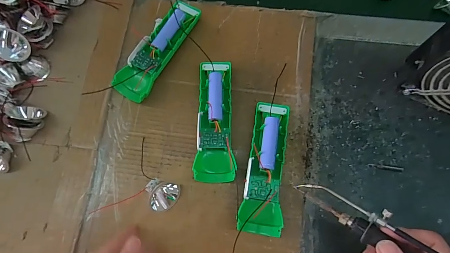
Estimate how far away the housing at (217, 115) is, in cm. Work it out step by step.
Edges: (214, 61), (214, 183)
True span ≈ 15.4 cm
Span in the image = 183 - 61 = 122 px
Focal length ≈ 270 px
Depth = focal length · true span / span in the image = 270 · 15.4 / 122 = 34.1 cm
